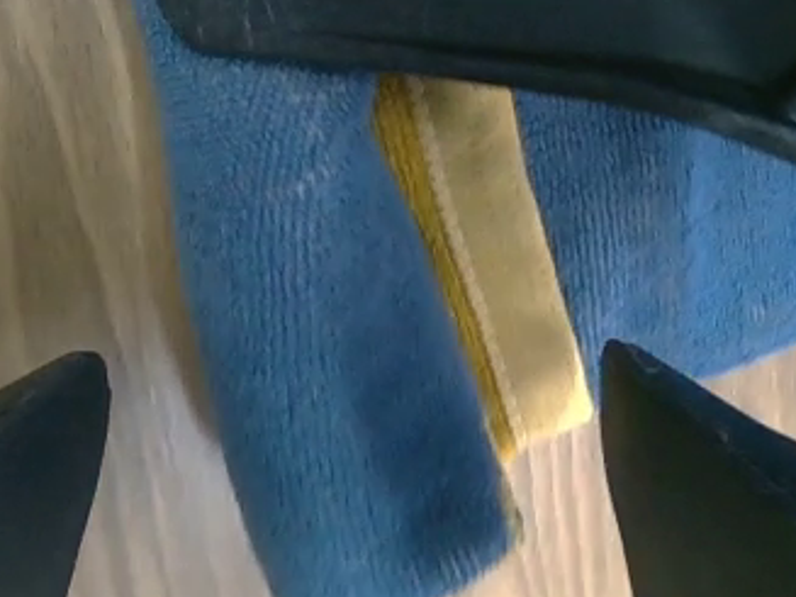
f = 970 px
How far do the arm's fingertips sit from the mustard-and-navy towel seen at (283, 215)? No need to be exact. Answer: The mustard-and-navy towel seen at (283, 215) is 3 centimetres away.
